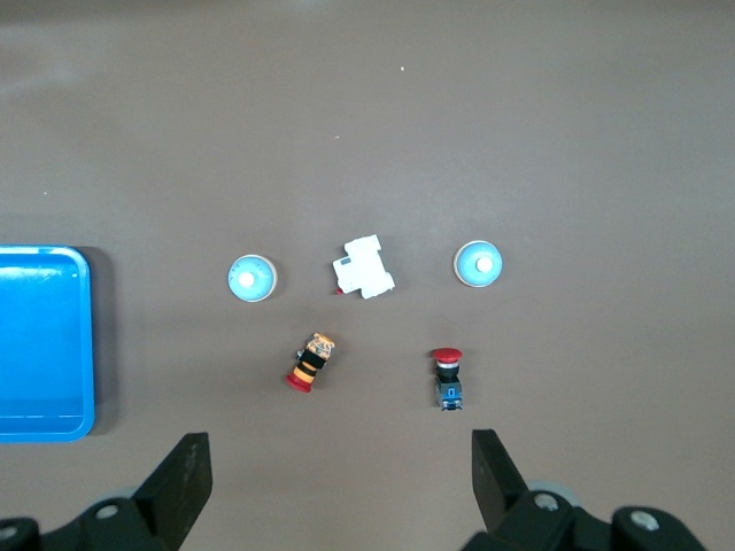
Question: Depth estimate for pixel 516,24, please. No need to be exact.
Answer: 0.60 m.

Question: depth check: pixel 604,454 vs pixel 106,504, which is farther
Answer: Pixel 604,454.

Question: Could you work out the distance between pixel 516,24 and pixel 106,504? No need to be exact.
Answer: 0.69 m.

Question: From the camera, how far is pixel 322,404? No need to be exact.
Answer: 0.63 m.

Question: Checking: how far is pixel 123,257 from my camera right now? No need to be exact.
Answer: 0.61 m.

